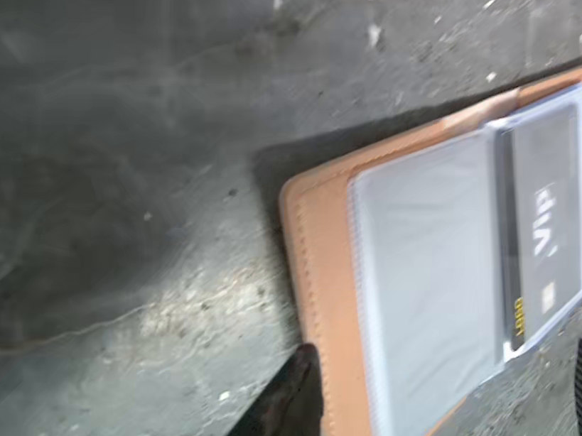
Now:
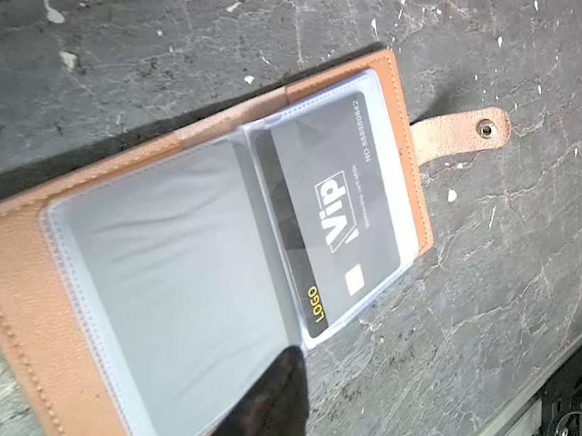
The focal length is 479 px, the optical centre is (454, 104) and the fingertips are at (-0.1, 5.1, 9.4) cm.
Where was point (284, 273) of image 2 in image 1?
[499, 280]
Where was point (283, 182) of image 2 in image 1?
[513, 186]
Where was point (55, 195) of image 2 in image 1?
[359, 167]
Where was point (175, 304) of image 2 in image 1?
[425, 295]
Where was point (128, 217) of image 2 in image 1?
[407, 200]
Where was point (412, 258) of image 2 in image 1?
out of view
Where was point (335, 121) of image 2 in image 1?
[557, 130]
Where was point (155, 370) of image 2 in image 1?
[403, 360]
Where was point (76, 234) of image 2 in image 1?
[371, 209]
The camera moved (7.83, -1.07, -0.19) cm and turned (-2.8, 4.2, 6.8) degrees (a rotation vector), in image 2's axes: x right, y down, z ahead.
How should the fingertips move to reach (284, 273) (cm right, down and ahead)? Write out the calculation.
Match in image 1: (499, 280)
Lens distortion: small
With the camera's turn undone = (499, 280) rotated by (2.8, -4.2, -6.8) degrees = (482, 249)
Parallax in x = 482 - 284 = 198 px
Pixels from centre = 482 - 454 = 28 px
Depth = (focal length * move right - pixels from centre * move ahead) / parallax = (479 * 7.83 - 28 * (-0.19)) / 198 = (3750.57 - (-5.32)) / 198 = 3755.89 / 198 = 19.0 cm
Right of the camera ~ -6.7 cm
Down from the camera ~ 6.3 cm
From the fingertips = (right, down, depth) - fingertips = (-6.7, 6.3, 19.0) - (-0.1, 5.1, 9.4) = (-6.6, 1.2, 9.6) cm
If I closed now, would that point be between the fingertips? no
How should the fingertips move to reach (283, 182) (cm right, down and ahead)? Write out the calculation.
Match in image 1: (513, 186)
Lens distortion: small
With the camera's turn undone = (513, 186) rotated by (2.8, -4.2, -6.8) degrees = (485, 156)
Parallax in x = 485 - 283 = 202 px
Pixels from centre = 485 - 454 = 31 px
Depth = (focal length * move right - pixels from centre * move ahead) / parallax = (479 * 7.83 - 31 * (-0.19)) / 202 = (3750.57 - (-5.89)) / 202 = 3756.46 / 202 = 18.6 cm
Right of the camera = (x - centre x) * depth / focal length = (283 - 454) * 18.6 / 479 = -6.6 cm
Down from the camera = (y - centre y) * depth / focal length = (182 - 104) * 18.6 / 479 = 3.0 cm
From the fingertips = (right, down, depth) - fingertips = (-6.6, 3.0, 18.6) - (-0.1, 5.1, 9.4) = (-6.5, -2.1, 9.2) cm
If I closed now, would that point be between the fingertips? no
